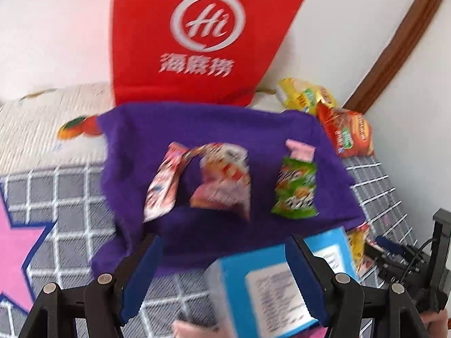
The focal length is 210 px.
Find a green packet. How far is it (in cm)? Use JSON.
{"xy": [295, 184], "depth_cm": 24.5}
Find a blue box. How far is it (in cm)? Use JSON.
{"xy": [261, 296], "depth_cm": 14.8}
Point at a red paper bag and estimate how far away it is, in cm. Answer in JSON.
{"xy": [207, 25], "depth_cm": 19.1}
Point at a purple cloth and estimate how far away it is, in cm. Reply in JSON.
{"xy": [228, 126], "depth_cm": 30.0}
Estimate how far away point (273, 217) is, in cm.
25.2
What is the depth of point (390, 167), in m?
0.519
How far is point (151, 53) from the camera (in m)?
0.207
